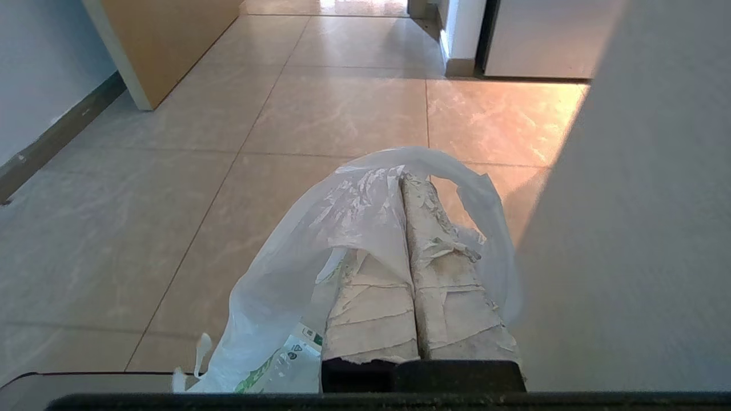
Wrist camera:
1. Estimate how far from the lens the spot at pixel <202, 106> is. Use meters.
1.384 meters.
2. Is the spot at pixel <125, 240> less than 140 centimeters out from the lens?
Yes.
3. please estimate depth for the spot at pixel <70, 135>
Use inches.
49.0 inches.
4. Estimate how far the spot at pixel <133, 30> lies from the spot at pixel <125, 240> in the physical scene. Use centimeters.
75.3 centimeters.
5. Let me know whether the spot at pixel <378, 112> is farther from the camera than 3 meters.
No.
